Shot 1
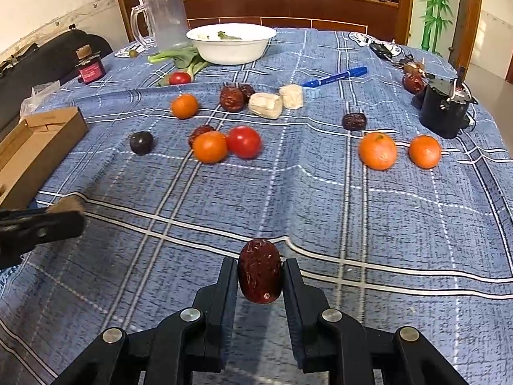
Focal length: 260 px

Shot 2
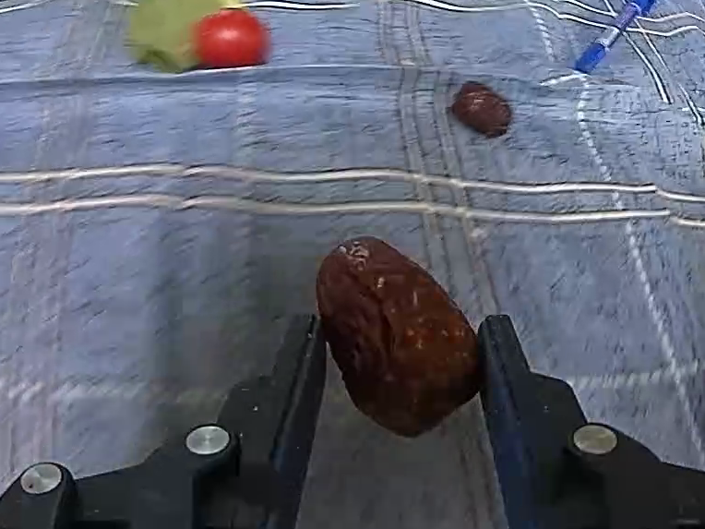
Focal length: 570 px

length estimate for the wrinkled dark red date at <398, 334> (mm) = 44
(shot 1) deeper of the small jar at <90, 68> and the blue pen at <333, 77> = small jar
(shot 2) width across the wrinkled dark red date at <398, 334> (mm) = 28
